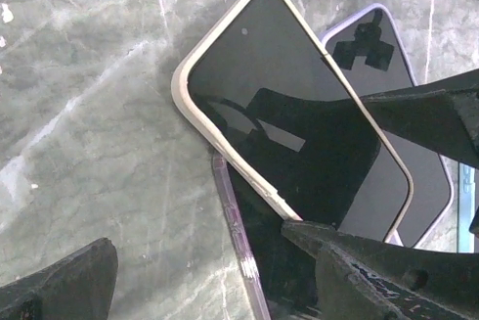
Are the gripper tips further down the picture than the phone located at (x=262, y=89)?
Yes
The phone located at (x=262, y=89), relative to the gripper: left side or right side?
Right
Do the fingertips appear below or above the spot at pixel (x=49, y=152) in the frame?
Below
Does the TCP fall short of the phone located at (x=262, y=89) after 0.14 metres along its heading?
No
